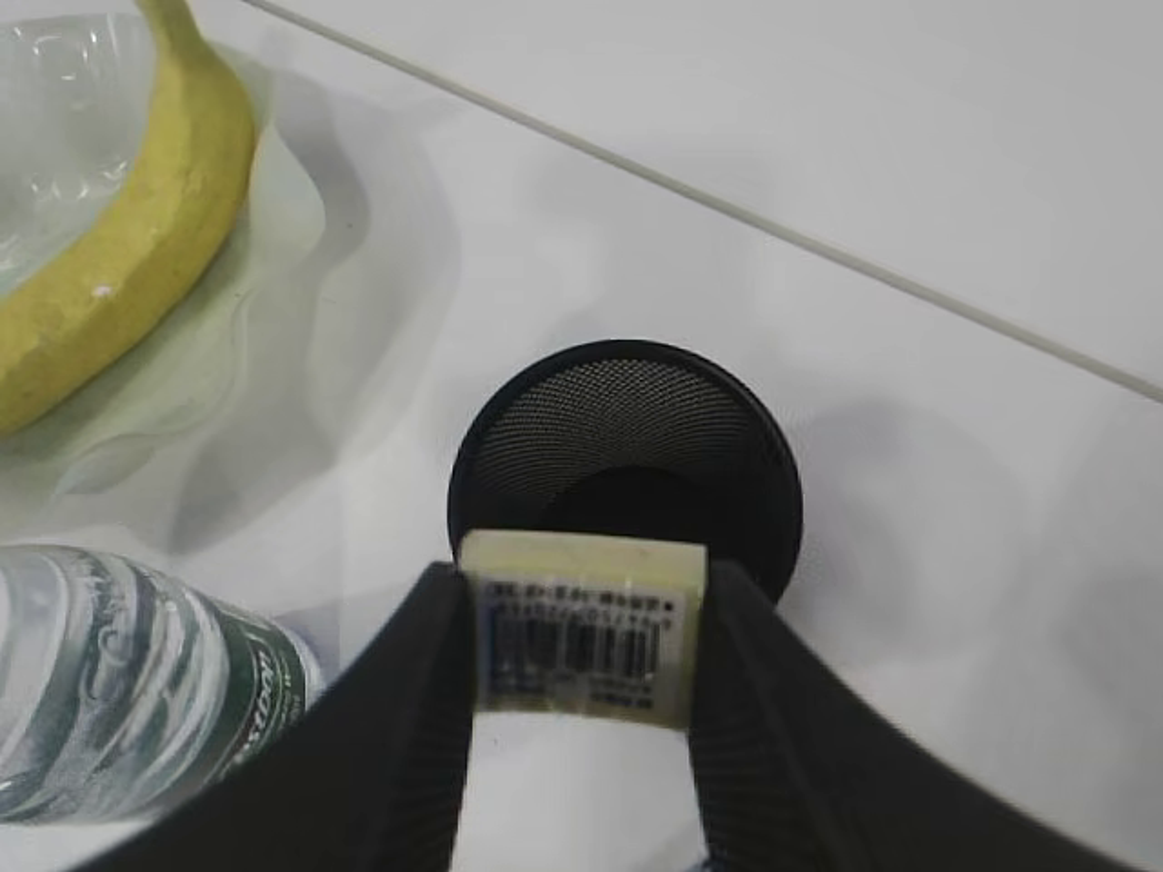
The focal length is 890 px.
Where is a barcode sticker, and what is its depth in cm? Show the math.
Position in the image: (584, 624)
Edge pixels: (567, 712), (585, 535)
Apparent size = √((585 - 567)² + (712 - 535)²) = 178 px
Real size ≈ 2.2 cm
Distance = focal length × real size / apparent size = 890 × 2.2 / 178 = 11.0 cm
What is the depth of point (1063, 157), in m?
0.36
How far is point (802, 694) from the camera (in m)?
0.08
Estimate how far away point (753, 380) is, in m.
0.33
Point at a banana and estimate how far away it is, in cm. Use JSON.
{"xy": [109, 218], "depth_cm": 34.2}
